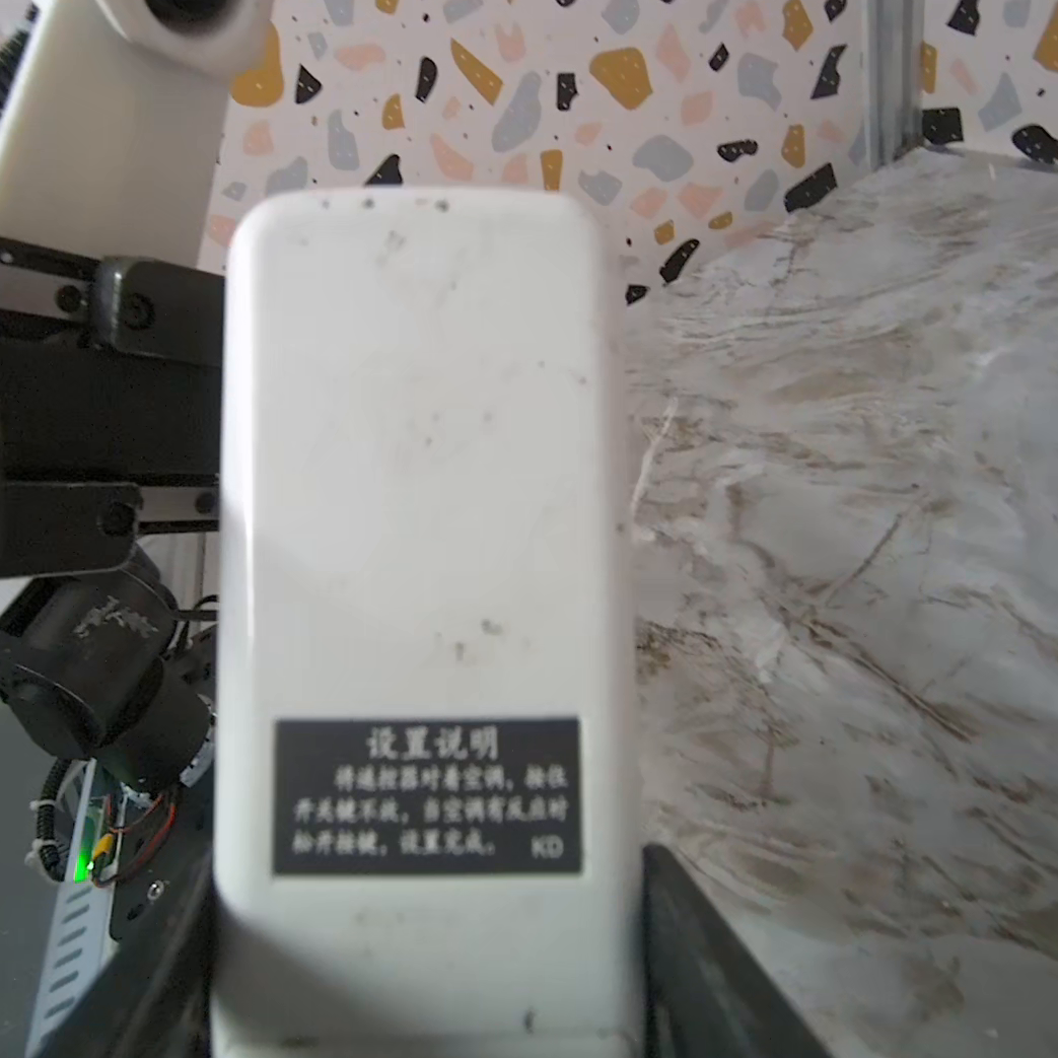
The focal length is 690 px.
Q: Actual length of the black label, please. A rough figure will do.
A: It's about 4 centimetres long.
